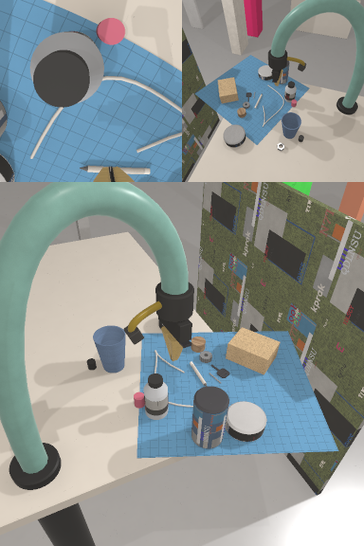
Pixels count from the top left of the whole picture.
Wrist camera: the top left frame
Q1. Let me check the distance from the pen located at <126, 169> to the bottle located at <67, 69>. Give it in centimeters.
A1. Straight line: 18.0cm.

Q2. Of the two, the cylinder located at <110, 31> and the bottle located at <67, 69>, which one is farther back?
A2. Farther: the cylinder

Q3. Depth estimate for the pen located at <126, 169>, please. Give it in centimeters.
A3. Close to 24.0cm.

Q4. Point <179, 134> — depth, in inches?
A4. 9.1in or so.

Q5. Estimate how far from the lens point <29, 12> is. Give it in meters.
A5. Point <29, 12> sits about 0.192m away.

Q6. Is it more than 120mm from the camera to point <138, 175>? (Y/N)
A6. Y

